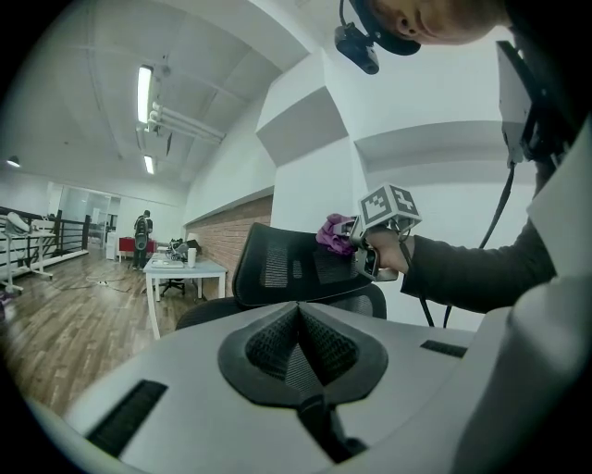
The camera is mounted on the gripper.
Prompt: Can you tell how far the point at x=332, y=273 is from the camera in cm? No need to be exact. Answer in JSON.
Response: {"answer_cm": 35}

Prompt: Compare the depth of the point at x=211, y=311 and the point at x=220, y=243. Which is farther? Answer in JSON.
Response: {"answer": "point at x=220, y=243"}

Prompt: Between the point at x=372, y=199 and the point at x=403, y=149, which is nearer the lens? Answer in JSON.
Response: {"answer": "point at x=372, y=199"}

